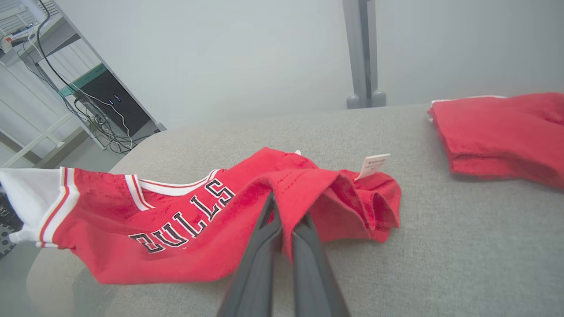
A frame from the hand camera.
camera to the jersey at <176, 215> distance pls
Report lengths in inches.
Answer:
Around 12.4 in
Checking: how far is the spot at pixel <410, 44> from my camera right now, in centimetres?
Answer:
Around 50.5 cm
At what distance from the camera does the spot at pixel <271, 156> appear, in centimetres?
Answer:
Around 31.7 cm
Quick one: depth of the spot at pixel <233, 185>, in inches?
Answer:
Around 12.6 in
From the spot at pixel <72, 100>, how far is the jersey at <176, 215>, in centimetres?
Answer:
Around 163.9 cm
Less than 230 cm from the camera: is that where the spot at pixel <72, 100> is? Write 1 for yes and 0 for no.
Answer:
1
